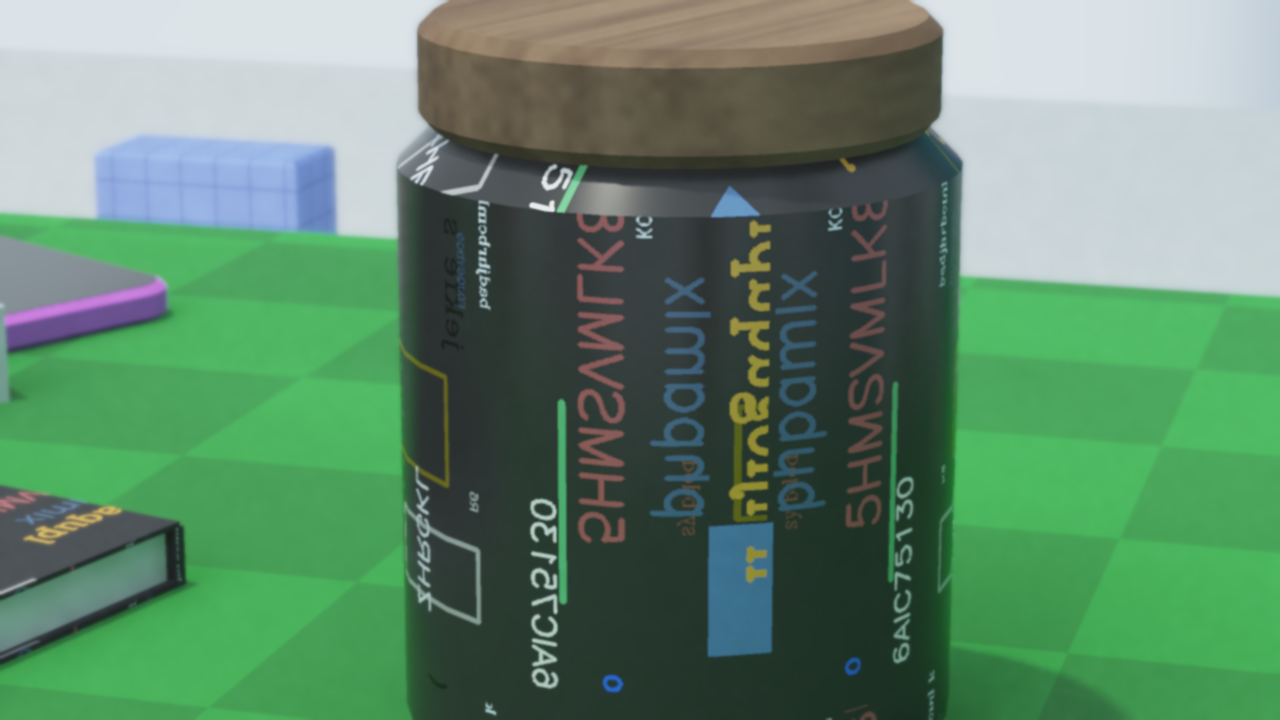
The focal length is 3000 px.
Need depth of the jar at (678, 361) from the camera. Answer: 37 cm
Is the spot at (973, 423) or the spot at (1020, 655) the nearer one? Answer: the spot at (1020, 655)
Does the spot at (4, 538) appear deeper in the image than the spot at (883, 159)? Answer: yes
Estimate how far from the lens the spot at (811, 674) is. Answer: 39 cm
